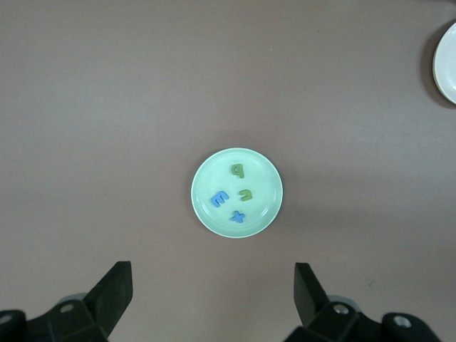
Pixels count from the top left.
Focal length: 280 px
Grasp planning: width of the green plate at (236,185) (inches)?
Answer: Maybe 7.9 in.
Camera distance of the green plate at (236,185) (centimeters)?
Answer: I'd estimate 62.1 cm.
